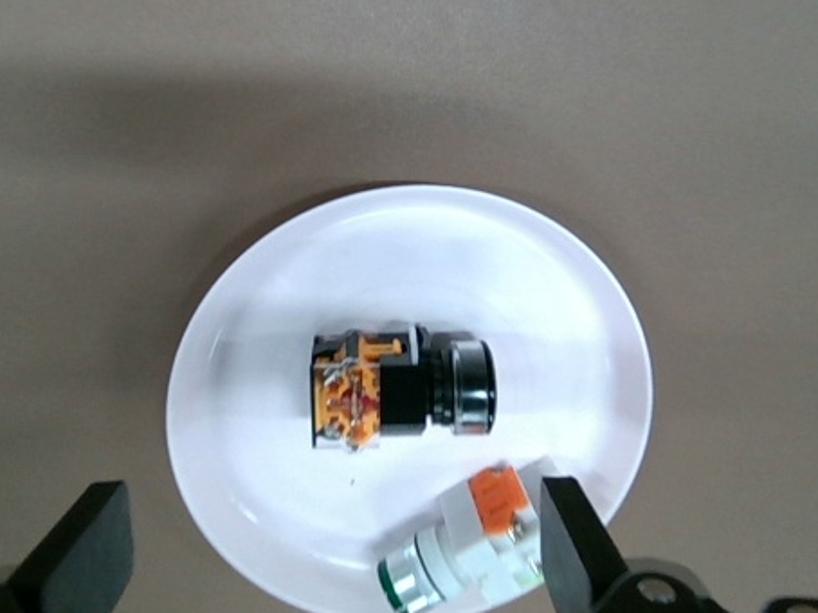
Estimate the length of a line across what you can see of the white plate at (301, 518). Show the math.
True size ≈ 18.5 cm
Opposite edges: (211, 543), (597, 260)
Size in the image = √((597 − 211)² + (543 − 260)²) = 479 px
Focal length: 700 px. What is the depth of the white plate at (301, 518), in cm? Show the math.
Distance from the camera = focal length × true size ÷ size in the image = 700 × 18.5 ÷ 479 = 27.0 cm
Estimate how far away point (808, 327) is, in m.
0.290
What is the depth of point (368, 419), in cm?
25.0
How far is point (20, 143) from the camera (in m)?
0.244
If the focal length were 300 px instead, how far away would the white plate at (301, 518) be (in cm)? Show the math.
Distance from the camera = focal length × true size ÷ size in the image = 300 × 18.5 ÷ 479 = 11.6 cm
